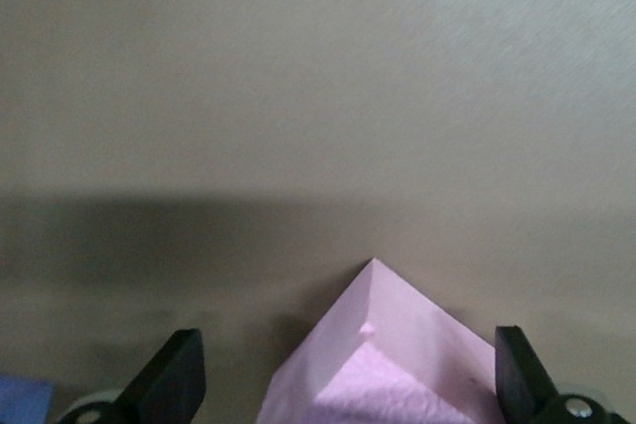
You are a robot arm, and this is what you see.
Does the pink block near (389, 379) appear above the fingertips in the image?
no

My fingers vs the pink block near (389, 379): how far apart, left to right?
right 1.2 centimeters

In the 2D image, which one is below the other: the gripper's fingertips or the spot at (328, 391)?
the spot at (328, 391)

